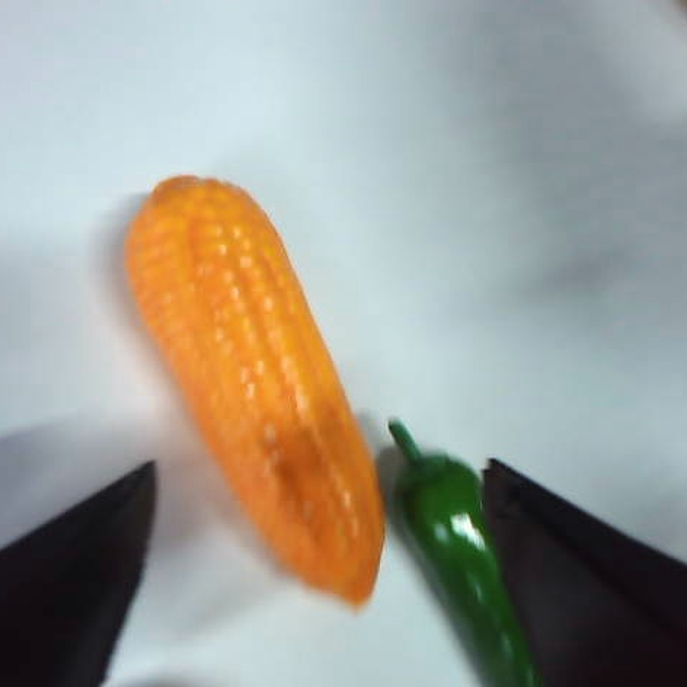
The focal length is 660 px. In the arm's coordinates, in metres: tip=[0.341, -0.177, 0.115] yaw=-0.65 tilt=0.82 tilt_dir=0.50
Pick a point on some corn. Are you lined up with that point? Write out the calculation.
Corn: at (251, 437)
Where the gripper would land, going straight down: (205, 531)
Error right in the image ~ 0.002 m
Error up in the image ~ 0.022 m
Image right, in the arm's axes = (cos(yaw), sin(yaw)) = (cos(-0.65), sin(-0.65)) = (0.796, -0.605)
Image up, in the arm's axes = (-sin(yaw), cos(yaw)) = (0.605, 0.796)
Move = error right * image right + error up * image up = 0.002 * (0.796, -0.605) + 0.022 * (0.605, 0.796) = (0.015, 0.016) m
Target = tip + move = (0.341, -0.177) + (0.015, 0.016) = (0.356, -0.161) m
Length of the move = sqrt(0.015**2 + 0.016**2) = 0.022 m
Lined up (within 0.02 m)? 0.022 >= 0.02, so no
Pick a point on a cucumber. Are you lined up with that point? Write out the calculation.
Cucumber: at (462, 561)
Where the gripper would land, going straight down: (205, 531)
Error right in the image ~ 0.074 m
Error up in the image ~ -0.010 m
Image right, in the arm's axes = (cos(yaw), sin(yaw)) = (cos(-0.65), sin(-0.65)) = (0.796, -0.605)
Image up, in the arm's axes = (-sin(yaw), cos(yaw)) = (0.605, 0.796)
Move = error right * image right + error up * image up = 0.074 * (0.796, -0.605) + (-0.010) * (0.605, 0.796) = (0.053, -0.053) m
Target = tip + move = (0.341, -0.177) + (0.053, -0.053) = (0.394, -0.230) m
Length of the move = sqrt(0.053**2 + (-0.053)**2) = 0.075 m
Lined up (within 0.02 m)? 0.075 >= 0.02, so no
